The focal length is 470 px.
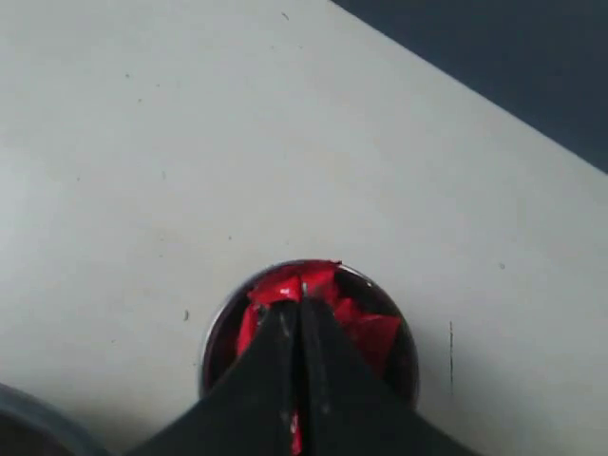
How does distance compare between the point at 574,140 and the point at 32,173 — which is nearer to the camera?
the point at 32,173

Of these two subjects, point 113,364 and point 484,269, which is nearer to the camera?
point 113,364

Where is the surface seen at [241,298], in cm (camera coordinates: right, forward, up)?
(-1.9, 14.4, -2.8)

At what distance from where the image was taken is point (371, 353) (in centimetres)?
14.2

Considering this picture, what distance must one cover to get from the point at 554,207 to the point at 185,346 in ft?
0.657

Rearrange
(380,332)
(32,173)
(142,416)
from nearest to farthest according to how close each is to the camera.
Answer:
(380,332) → (142,416) → (32,173)

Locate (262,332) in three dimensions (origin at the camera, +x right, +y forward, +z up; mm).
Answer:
(-8, 96, -25)

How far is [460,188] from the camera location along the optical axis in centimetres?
24.8

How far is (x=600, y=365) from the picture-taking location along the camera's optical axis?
229mm

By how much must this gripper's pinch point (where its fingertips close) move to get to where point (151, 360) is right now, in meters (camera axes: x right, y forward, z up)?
(-0.065, 0.084, -0.034)

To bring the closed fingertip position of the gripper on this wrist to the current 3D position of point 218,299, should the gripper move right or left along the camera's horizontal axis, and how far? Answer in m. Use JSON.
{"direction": "left", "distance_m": 0.038}

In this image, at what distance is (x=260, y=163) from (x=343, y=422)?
0.181 metres

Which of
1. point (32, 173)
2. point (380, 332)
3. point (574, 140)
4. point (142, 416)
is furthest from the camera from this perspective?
point (574, 140)

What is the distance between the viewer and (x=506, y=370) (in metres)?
0.222

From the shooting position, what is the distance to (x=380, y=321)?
14.3 centimetres

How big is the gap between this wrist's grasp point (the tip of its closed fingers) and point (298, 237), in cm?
11.0

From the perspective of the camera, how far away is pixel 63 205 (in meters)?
0.220

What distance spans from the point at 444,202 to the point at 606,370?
0.111 m

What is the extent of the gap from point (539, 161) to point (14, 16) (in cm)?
29.0

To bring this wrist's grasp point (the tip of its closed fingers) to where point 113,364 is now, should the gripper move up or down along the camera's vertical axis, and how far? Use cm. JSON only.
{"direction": "down", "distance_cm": 3.5}

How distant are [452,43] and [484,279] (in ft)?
0.436

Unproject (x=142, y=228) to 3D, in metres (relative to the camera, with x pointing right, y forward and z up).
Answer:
(-0.075, 0.221, -0.009)

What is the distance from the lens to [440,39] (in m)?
0.268

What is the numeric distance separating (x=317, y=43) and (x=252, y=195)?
98 mm

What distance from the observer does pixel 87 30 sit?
0.816ft

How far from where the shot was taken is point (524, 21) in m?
0.251

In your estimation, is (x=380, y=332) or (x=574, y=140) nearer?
(x=380, y=332)
